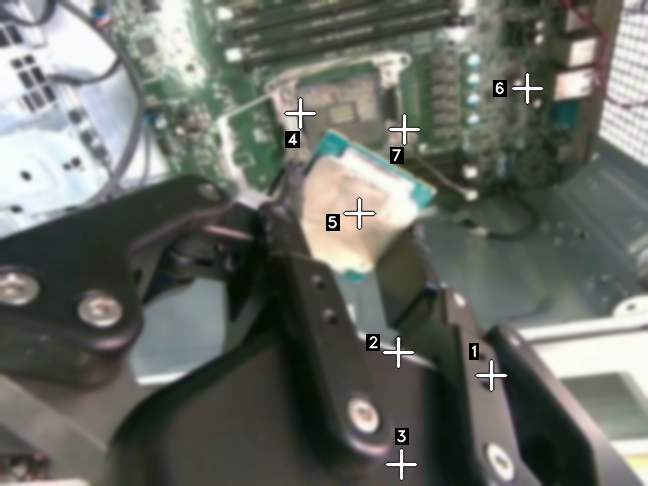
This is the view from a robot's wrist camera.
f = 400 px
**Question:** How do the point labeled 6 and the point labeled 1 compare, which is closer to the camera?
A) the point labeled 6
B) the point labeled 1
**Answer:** B

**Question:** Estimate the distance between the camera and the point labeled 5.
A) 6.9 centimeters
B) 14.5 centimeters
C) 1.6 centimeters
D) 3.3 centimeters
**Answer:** B

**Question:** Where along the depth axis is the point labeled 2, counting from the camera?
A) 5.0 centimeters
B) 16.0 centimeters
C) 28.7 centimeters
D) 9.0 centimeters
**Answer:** D

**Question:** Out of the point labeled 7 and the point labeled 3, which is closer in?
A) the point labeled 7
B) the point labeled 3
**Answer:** B

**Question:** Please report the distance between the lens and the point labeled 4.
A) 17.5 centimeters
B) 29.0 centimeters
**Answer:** B

